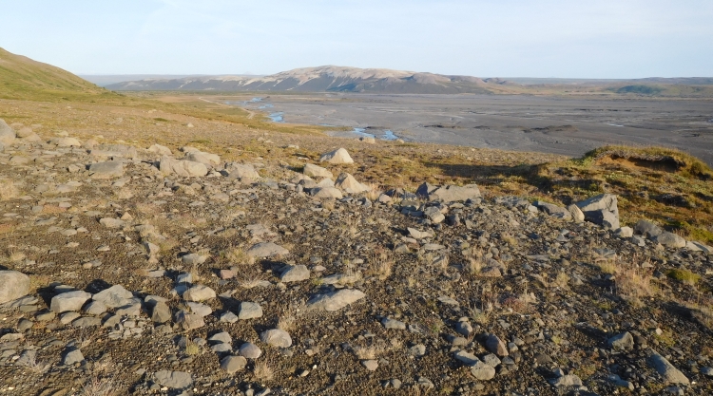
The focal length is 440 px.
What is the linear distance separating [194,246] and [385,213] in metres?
5.40

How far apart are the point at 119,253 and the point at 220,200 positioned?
420cm

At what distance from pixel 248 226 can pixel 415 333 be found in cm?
526

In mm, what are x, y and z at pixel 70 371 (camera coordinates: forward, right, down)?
(4703, -3036, 1849)

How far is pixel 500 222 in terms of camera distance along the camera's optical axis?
39.1 ft

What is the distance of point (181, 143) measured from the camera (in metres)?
31.1

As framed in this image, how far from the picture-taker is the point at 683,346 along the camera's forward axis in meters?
6.47

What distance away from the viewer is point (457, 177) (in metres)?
27.4

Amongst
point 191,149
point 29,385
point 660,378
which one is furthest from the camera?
point 191,149

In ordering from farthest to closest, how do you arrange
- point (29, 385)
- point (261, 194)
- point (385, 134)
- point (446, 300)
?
point (385, 134)
point (261, 194)
point (446, 300)
point (29, 385)

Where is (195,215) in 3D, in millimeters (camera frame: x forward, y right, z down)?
(10742, -3911, 415)

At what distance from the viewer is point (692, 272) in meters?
9.60

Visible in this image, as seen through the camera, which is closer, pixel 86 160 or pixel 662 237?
pixel 662 237

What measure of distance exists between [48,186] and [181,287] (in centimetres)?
719

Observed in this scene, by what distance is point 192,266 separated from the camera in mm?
7883

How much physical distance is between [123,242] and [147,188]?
4474 millimetres

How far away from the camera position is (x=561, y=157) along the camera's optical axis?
4112 centimetres

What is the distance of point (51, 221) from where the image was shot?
9.22 metres

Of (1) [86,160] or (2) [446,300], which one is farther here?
(1) [86,160]

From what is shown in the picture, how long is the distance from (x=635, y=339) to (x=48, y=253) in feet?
31.6

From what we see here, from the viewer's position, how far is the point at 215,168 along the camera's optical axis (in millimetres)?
16422

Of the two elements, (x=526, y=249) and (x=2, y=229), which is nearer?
(x=2, y=229)

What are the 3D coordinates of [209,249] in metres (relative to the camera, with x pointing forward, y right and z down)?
(8.79, -2.92, 1.02)
